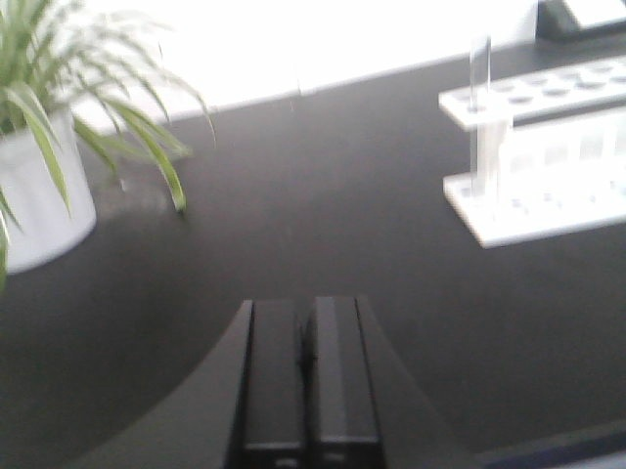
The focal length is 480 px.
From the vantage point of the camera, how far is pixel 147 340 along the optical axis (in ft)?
1.199

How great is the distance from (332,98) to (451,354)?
59.3cm

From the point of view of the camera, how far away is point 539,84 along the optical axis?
1.357 feet

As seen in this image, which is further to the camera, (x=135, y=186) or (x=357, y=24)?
(x=357, y=24)

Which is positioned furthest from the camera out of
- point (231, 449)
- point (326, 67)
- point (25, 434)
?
point (326, 67)

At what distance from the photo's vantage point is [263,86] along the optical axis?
2.922 feet

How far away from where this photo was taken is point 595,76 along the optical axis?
405mm

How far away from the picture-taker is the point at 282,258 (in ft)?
1.416

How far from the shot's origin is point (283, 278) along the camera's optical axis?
0.405 meters

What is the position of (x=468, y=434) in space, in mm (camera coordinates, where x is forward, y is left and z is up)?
(255, -88, -116)

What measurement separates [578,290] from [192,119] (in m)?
0.694

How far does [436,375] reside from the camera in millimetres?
289

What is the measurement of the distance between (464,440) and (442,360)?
0.053 metres

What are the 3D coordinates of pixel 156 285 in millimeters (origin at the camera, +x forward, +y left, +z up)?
(428, 130, -64)

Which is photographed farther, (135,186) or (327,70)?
(327,70)

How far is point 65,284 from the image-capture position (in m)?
0.455

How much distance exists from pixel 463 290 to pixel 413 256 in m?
0.056

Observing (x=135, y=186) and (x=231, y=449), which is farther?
(x=135, y=186)

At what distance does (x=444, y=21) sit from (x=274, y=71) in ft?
1.053

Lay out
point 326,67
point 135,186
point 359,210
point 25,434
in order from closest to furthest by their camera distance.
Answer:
1. point 25,434
2. point 359,210
3. point 135,186
4. point 326,67

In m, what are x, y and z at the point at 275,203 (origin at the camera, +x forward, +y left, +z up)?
(0.527, 0.029, 0.012)

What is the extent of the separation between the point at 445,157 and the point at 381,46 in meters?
0.416

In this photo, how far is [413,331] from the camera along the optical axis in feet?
1.063
